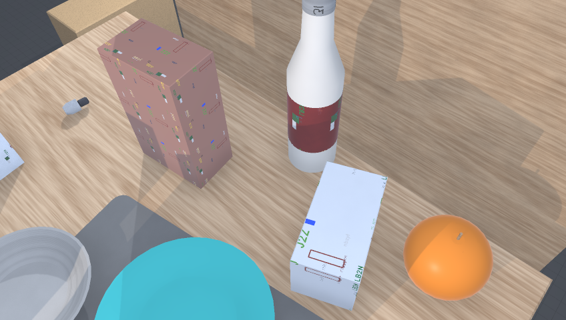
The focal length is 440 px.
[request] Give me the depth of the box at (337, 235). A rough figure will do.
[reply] 16 inches
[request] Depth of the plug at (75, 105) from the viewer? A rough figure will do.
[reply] 24 inches
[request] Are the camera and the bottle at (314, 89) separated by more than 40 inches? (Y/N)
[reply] N
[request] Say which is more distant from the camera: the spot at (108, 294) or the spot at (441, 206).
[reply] the spot at (441, 206)
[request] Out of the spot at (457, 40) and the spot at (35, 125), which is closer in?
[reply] the spot at (457, 40)
